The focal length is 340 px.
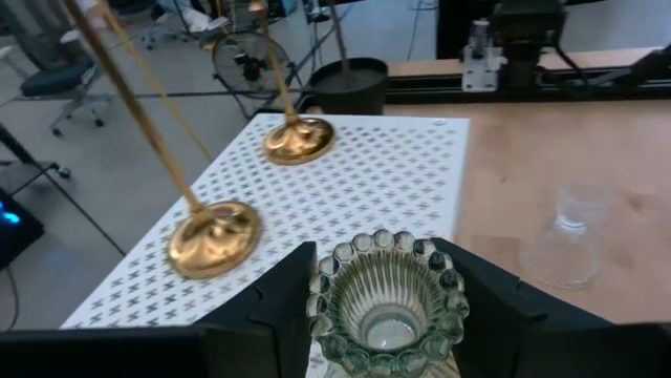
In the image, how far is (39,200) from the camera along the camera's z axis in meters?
2.19

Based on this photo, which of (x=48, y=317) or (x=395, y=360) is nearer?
(x=395, y=360)

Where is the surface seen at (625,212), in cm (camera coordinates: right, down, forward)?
(30.1, 2.1, 35.2)

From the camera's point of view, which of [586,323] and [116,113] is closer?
[586,323]

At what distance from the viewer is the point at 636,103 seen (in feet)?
1.58

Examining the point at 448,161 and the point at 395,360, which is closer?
the point at 395,360

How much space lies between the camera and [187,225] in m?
0.23

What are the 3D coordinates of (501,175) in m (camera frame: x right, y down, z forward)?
(0.205, -0.021, 0.424)

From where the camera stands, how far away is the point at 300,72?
271.9cm

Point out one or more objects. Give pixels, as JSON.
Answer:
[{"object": "green ribbed glass holder", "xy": [387, 305]}]

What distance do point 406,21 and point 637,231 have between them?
11.014ft

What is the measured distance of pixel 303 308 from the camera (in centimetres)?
7.9

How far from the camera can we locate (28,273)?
1698 mm

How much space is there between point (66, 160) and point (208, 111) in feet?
3.61

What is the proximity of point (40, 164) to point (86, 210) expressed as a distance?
68.5 centimetres

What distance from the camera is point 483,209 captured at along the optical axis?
0.39 m

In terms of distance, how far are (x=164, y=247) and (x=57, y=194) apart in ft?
8.58

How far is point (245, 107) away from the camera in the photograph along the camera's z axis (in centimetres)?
264.1
